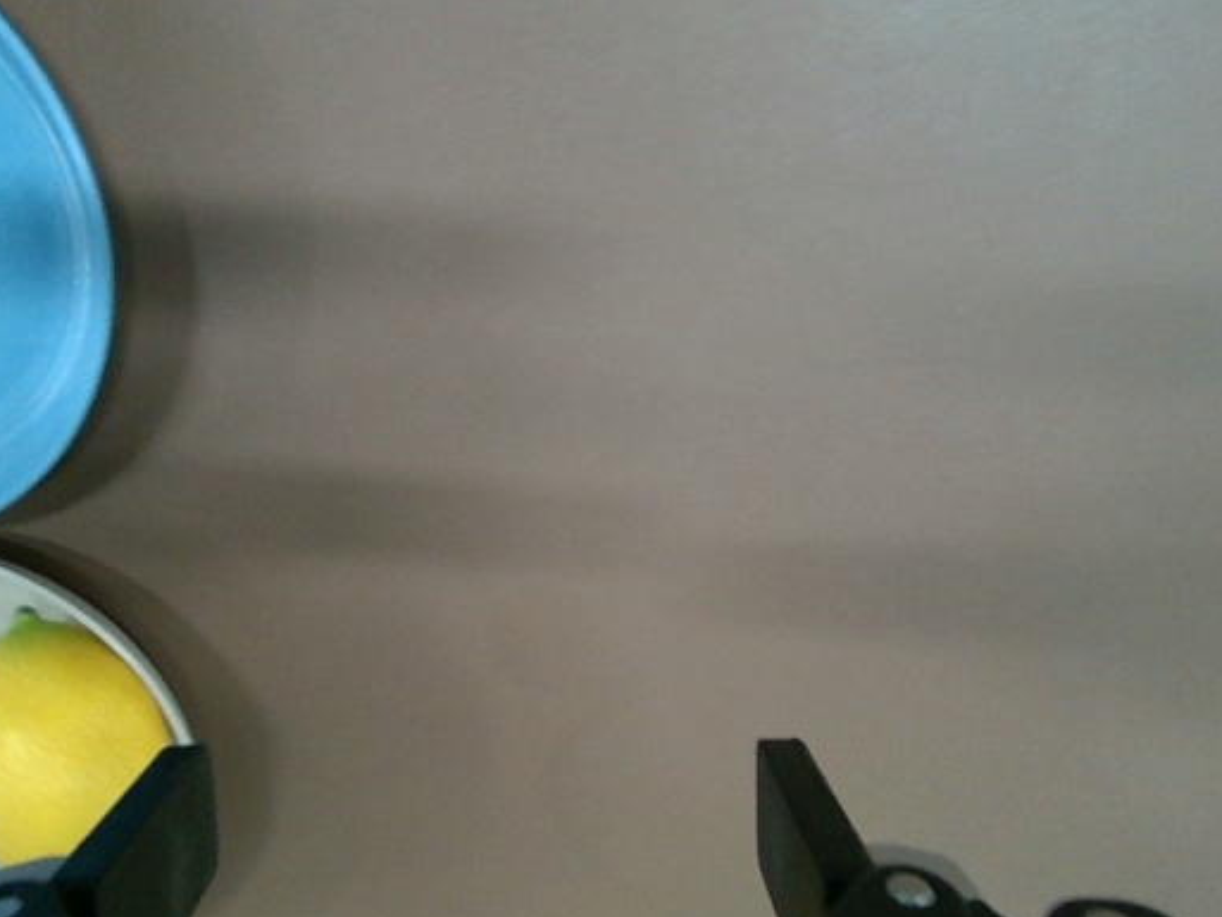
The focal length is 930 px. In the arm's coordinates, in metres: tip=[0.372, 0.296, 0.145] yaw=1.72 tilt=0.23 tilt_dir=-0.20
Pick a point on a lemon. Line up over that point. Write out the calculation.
Lemon: at (58, 725)
Going straight down, the gripper lands at: (546, 453)
Offset right in the image ≈ -0.155 m
Offset up in the image ≈ -0.078 m
Image right, in the arm's axes = (cos(yaw), sin(yaw)) = (cos(1.72), sin(1.72)) = (-0.149, 0.989)
Image up, in the arm's axes = (-sin(yaw), cos(yaw)) = (-0.989, -0.149)
Move = offset right · image right + offset up · image up = -0.155 · (-0.149, 0.989) + (-0.078) · (-0.989, -0.149) = (0.100, -0.142) m
Target = tip + move = (0.372, 0.296) + (0.100, -0.142) = (0.472, 0.154) m
Distance to move = √(0.100² + (-0.142)²) = 0.174 m
Lined up before moving (within 0.02 m)? 0.174 ≥ 0.02, so no
